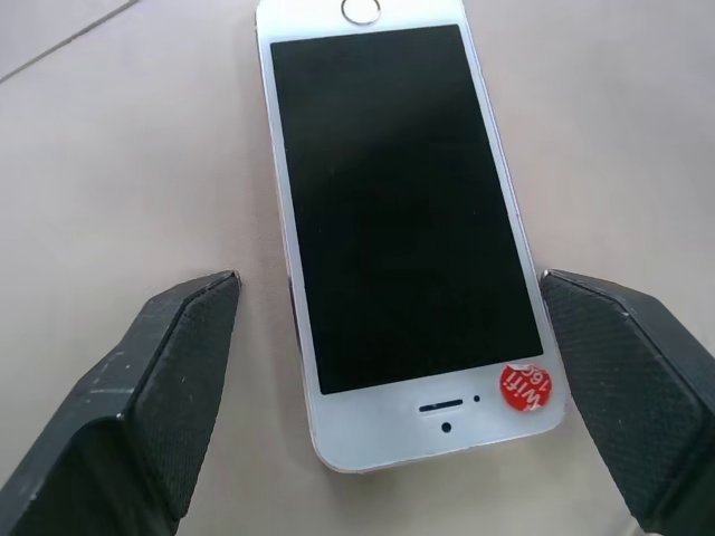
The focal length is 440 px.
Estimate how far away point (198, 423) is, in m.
0.074
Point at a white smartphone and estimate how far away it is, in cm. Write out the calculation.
Pixel: (428, 345)
Edges: (285, 240), (516, 205)
Size in pixels = √((516 − 285)² + (240 − 205)²) = 234 px
Real size ≈ 5.7 cm
Distance from the camera = focal length × real size / size in pixels = 440 × 5.7 / 234 = 10.7 cm
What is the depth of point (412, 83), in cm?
11.5
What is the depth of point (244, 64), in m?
0.122
